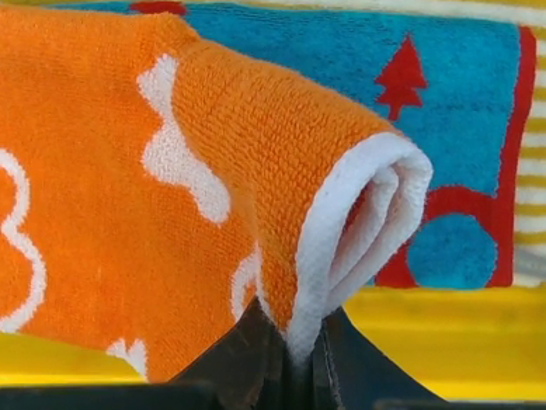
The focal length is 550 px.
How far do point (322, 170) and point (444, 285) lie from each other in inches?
7.81

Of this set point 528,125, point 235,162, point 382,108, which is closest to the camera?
point 235,162

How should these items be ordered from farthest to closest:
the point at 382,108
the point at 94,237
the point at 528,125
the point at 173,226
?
the point at 528,125 → the point at 382,108 → the point at 94,237 → the point at 173,226

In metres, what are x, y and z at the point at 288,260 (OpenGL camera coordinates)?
(0.003, -0.011, -0.106)

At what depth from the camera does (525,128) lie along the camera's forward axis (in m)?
0.290

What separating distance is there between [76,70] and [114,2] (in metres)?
0.097

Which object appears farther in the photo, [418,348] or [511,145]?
[418,348]

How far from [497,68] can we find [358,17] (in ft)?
0.237

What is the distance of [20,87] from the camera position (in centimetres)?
17.9

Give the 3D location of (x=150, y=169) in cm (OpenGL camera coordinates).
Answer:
(-3.6, 1.0, -16.5)

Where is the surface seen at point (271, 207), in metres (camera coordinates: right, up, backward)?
(0.000, 0.000, -0.110)

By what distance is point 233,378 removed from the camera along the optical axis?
80 millimetres

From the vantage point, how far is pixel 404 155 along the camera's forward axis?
0.111 m

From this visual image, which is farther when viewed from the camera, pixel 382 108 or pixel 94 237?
pixel 382 108

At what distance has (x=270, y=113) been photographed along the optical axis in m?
0.119

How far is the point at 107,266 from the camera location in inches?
7.48

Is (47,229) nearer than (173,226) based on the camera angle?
No

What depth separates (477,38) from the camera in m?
0.263

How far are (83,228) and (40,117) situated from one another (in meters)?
0.038

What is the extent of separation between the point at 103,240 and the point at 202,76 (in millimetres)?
76

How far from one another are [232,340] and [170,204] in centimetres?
7.5

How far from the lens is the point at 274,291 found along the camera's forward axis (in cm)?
11.1

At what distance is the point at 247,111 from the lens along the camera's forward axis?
0.405 ft
